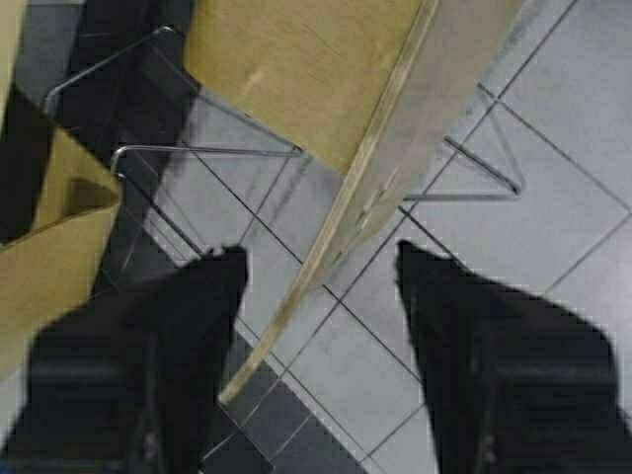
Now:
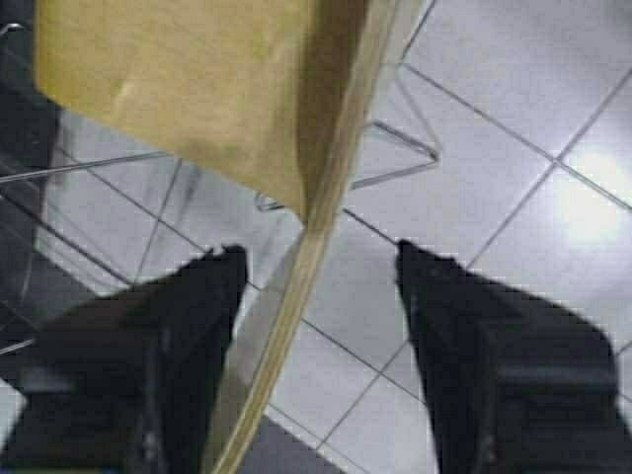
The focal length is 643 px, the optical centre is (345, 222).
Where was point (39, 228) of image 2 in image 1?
[150, 209]
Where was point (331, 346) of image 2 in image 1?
[391, 360]
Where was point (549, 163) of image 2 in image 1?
[626, 212]
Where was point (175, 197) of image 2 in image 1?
[273, 198]
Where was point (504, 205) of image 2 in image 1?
[576, 247]
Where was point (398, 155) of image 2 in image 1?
[482, 185]
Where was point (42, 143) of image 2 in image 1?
[169, 134]
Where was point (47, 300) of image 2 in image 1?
[144, 276]
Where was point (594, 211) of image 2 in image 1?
out of view
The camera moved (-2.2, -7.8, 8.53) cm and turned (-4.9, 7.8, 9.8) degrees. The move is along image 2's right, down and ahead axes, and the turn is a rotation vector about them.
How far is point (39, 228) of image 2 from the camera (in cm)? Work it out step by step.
In image 1: (150, 209)
Lens distortion: small
Without the rotation = (150, 209) rotated by (4.9, -7.8, -9.8) degrees = (45, 195)
Parallax in y = 195 - 228 = -33 px
Pixels from centre = 195 - 222 = -27 px
Depth = (focal length * move down - pixels from centre * move ahead) / parallax = (643 * (-7.8) - (-27) * 8.53) / (-33) = (-5015.4 - (-230.31)) / (-33) = -4785.09 / (-33) = 145.0 cm
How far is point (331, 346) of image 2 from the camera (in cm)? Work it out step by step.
In image 1: (391, 360)
Lens distortion: small
Without the rotation = (391, 360) rotated by (4.9, -7.8, -9.8) degrees = (321, 301)
Parallax in y = 301 - 346 = -45 px
Pixels from centre = 301 - 222 = 79 px
Depth = (focal length * move down - pixels from centre * move ahead) / parallax = (643 * (-7.8) - 79 * 8.53) / (-45) = (-5015.4 - 673.87) / (-45) = -5689.27 / (-45) = 126.4 cm
